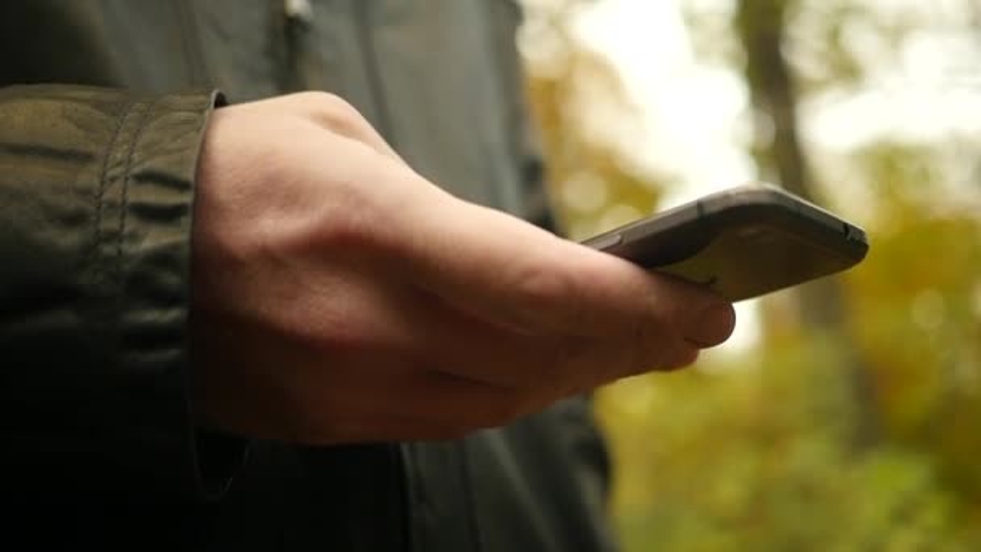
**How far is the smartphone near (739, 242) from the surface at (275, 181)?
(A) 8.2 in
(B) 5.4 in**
B

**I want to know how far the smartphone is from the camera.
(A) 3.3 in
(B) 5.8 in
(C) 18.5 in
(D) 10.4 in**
C

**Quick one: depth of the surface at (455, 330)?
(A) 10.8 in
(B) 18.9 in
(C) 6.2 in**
B

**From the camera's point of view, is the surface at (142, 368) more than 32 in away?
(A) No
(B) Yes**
A

